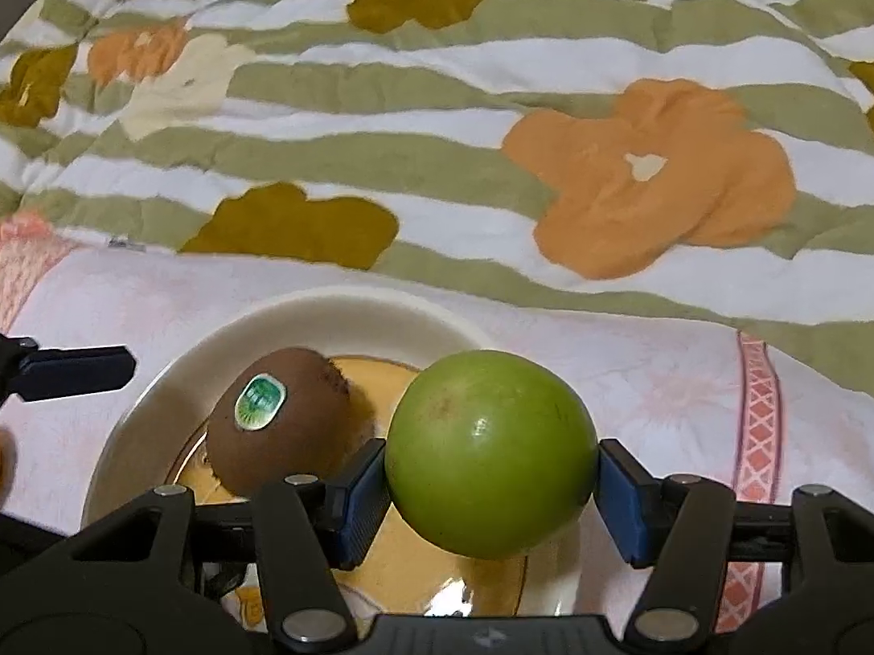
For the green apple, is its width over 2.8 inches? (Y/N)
N.

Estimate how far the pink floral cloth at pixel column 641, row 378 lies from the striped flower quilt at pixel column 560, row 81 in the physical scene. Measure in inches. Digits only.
18.7

